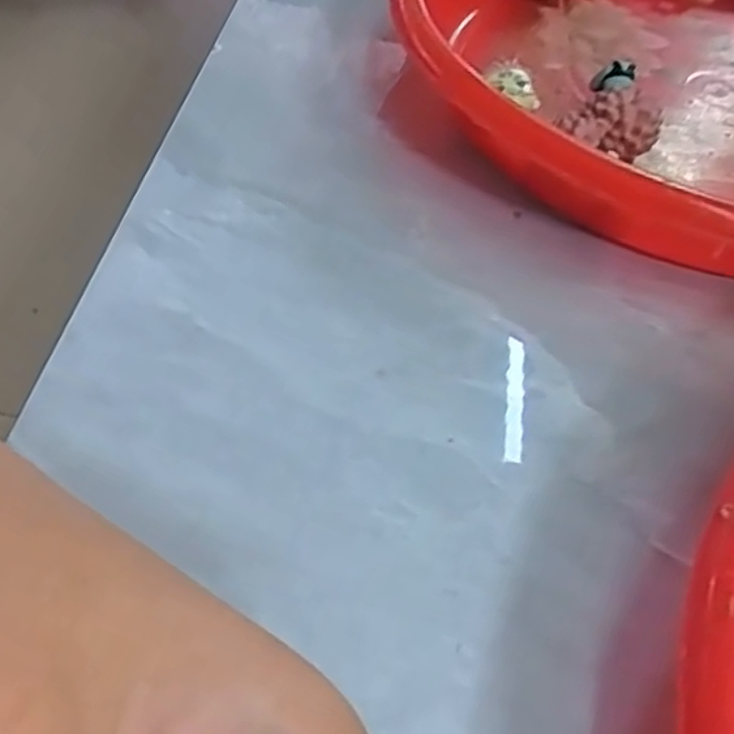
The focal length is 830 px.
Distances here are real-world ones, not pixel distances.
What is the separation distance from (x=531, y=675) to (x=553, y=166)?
0.382 feet

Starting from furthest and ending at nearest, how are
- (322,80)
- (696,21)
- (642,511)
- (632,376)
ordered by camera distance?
(696,21) → (322,80) → (632,376) → (642,511)

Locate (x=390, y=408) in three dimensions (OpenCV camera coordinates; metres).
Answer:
(0.005, 0.009, 0.175)

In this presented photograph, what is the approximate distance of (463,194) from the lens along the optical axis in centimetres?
22.2

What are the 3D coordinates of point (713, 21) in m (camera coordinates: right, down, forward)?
(0.120, -0.120, 0.295)

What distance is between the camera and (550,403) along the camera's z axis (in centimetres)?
17.8

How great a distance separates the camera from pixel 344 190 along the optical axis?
22.2cm

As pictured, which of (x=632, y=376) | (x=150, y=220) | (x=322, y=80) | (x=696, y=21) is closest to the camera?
(x=632, y=376)

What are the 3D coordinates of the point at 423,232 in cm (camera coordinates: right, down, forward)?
(1.4, -3.4, 21.1)

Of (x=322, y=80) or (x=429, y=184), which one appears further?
(x=322, y=80)

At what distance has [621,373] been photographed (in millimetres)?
185

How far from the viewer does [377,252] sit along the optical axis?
0.20m

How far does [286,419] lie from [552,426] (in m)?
0.06

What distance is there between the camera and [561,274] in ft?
0.69

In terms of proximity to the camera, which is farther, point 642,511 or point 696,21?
point 696,21

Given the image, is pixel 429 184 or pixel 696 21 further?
pixel 696 21

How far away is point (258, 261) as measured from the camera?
0.20 metres

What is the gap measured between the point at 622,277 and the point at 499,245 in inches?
1.20

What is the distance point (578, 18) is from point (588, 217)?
11.2 centimetres

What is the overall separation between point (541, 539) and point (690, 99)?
16.5 centimetres

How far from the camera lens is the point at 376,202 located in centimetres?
21.9

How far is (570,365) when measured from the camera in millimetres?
186

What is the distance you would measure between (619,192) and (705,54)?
117 millimetres
